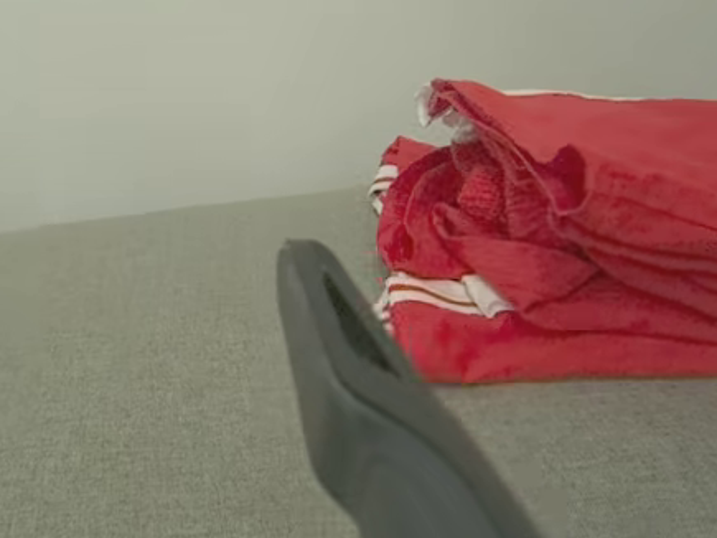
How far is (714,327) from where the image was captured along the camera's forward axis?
1.105 ft

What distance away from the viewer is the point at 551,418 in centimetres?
30.9

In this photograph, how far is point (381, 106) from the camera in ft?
2.115

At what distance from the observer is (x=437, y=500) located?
7.7 cm

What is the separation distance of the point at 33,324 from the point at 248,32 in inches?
12.68

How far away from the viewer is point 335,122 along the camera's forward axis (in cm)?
64.2

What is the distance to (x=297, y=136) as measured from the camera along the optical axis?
2.095ft

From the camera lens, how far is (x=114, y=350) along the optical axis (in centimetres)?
33.5

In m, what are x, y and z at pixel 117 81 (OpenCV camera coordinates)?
(-0.177, -0.142, 0.587)

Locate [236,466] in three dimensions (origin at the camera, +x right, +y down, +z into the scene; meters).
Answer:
(-0.041, 0.067, 0.277)

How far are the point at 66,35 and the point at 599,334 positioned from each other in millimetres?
420

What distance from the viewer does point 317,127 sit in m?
0.640

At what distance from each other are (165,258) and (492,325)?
0.557 feet

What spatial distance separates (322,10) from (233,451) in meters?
0.405

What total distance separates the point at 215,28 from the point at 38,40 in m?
0.131

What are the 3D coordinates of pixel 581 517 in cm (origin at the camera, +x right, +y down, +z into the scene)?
(6.5, 7.5, 27.1)

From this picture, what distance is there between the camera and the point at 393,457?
82 mm

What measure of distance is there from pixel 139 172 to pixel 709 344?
421 mm
